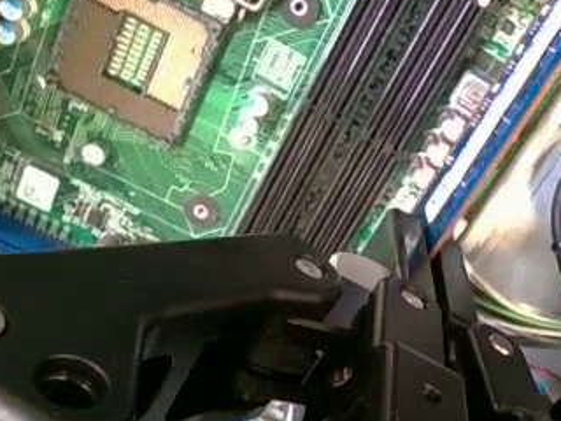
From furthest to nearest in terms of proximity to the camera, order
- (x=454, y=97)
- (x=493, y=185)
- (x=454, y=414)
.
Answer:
(x=493, y=185), (x=454, y=97), (x=454, y=414)

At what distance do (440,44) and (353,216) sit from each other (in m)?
0.06

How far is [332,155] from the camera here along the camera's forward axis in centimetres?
22.5

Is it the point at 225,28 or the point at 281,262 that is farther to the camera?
the point at 225,28

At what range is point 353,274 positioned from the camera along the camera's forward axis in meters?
0.13

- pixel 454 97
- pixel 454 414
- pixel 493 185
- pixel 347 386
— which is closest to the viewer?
pixel 454 414

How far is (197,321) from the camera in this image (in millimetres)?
94

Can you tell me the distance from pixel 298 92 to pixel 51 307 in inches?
6.11

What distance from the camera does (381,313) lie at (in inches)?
4.52

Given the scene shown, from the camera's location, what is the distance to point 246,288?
0.335ft

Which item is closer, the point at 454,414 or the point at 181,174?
the point at 454,414

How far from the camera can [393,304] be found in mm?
118

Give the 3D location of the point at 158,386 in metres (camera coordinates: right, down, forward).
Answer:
(-0.016, 0.023, 0.093)

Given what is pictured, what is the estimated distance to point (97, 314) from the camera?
0.269 ft

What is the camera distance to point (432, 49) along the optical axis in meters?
0.21

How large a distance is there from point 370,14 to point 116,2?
75 millimetres

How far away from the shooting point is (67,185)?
0.25m

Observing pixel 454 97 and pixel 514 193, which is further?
pixel 514 193

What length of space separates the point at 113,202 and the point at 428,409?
0.18m

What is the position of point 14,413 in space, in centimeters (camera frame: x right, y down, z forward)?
(-2.4, 1.9, 6.6)

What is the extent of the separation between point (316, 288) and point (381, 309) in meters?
0.01

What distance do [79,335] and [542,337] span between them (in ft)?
0.48

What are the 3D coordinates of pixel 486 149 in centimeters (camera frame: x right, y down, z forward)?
(4.5, -1.3, 15.0)
